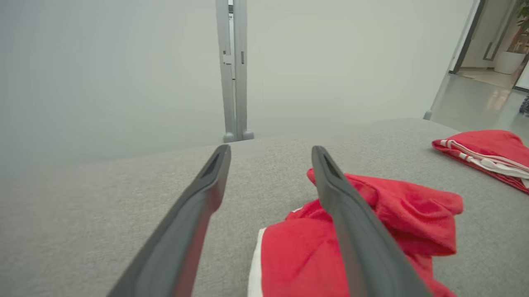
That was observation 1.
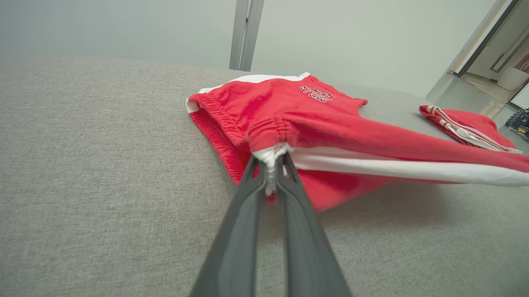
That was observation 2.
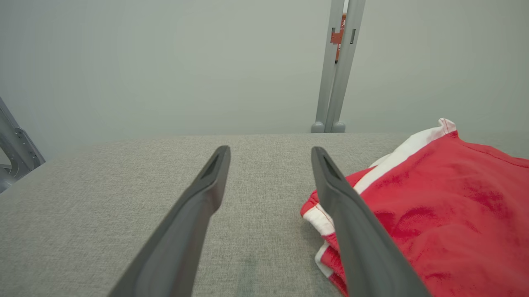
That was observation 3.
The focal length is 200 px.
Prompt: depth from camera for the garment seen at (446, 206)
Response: 5.6 in

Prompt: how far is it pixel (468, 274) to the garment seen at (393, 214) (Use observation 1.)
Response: 5.7 in

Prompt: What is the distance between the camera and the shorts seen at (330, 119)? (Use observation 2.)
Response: 4.8 in

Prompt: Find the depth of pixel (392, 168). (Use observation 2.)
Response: 5.0 in

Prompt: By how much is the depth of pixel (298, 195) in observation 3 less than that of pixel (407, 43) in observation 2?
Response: 23.3 in

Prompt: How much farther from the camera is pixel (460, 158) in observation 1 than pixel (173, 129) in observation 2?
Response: 5.2 in

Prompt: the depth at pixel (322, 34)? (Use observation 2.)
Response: 27.3 in

